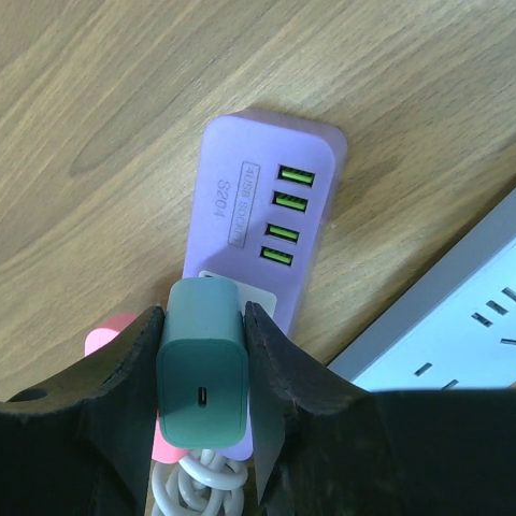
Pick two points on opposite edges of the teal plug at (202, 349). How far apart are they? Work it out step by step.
Physical size ~ 5.6 cm
Edges: (202, 277), (202, 447)
Apparent size = 447 - 277 = 170 px
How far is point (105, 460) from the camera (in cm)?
7.6
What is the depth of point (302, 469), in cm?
5.8
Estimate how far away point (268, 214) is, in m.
0.152
